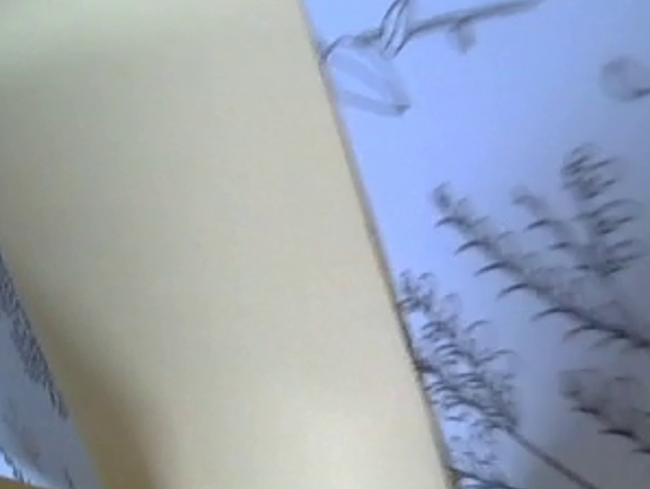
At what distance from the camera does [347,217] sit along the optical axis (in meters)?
0.10

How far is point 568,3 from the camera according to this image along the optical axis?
6.8 centimetres

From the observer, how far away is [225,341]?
124 millimetres

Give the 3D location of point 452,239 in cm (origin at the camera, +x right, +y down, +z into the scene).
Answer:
(1.3, -0.1, 8.5)

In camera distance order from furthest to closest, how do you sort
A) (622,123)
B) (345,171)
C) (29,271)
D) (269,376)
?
(29,271)
(269,376)
(345,171)
(622,123)

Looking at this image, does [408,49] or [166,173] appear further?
[166,173]

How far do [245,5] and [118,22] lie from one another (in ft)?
0.09

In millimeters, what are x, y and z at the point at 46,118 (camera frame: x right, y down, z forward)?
(-44, -20, 147)

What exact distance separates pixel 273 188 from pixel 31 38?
0.06m

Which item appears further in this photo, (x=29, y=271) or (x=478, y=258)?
(x=29, y=271)

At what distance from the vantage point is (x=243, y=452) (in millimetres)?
130

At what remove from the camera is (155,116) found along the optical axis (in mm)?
121

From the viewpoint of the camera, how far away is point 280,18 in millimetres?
96

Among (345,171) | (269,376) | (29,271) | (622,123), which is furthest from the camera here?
(29,271)

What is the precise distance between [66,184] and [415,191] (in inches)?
3.15

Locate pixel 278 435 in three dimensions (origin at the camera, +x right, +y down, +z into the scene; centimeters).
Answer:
(-0.6, 2.7, 12.1)

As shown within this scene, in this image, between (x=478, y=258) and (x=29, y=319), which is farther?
(x=29, y=319)

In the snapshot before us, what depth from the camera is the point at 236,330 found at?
121mm

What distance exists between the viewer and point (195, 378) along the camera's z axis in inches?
5.31

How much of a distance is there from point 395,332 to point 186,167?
0.133 feet

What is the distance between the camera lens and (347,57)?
0.09 m

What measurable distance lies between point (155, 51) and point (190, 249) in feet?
0.09

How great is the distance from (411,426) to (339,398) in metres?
0.01
